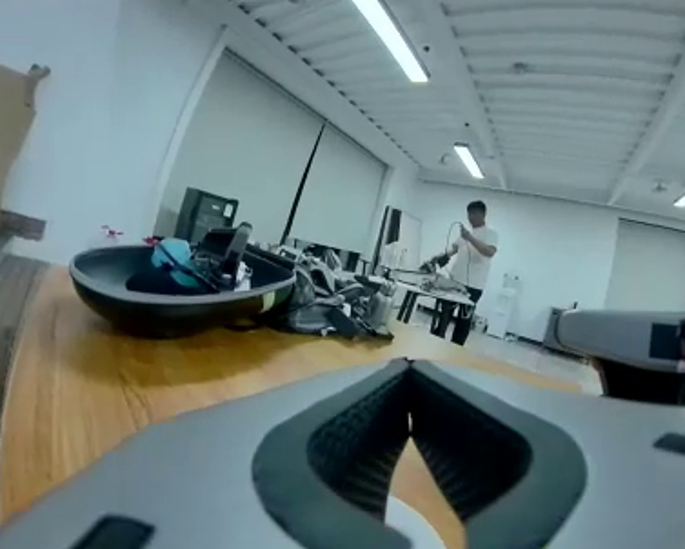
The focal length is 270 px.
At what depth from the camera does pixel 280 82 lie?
9.951 feet

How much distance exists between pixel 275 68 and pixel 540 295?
196.41 inches

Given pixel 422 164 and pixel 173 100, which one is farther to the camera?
pixel 422 164

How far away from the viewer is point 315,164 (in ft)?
12.917

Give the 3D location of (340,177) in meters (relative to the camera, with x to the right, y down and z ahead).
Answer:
(-0.067, -1.581, 4.341)

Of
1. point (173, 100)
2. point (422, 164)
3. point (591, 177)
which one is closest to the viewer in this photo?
point (173, 100)

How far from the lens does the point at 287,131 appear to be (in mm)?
3456

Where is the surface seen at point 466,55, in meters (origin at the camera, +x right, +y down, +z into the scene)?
(1.056, -1.999, 1.827)

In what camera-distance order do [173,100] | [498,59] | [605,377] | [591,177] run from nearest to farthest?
[605,377]
[498,59]
[173,100]
[591,177]

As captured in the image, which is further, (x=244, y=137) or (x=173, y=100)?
(x=244, y=137)

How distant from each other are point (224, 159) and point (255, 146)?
1.433 feet

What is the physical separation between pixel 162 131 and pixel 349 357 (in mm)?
2867

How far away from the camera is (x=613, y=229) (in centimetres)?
290.8

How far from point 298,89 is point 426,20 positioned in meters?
2.133

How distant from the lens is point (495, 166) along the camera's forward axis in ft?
11.422

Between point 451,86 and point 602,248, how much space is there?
11.135ft

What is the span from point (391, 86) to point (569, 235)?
11.542ft

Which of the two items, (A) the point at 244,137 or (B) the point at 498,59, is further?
(A) the point at 244,137

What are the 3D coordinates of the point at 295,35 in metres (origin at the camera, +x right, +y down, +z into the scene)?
(-0.678, -2.621, 2.428)

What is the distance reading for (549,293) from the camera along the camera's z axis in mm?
3525

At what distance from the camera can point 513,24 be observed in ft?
4.176

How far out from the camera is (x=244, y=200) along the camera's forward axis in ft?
11.014

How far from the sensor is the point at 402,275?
2621mm
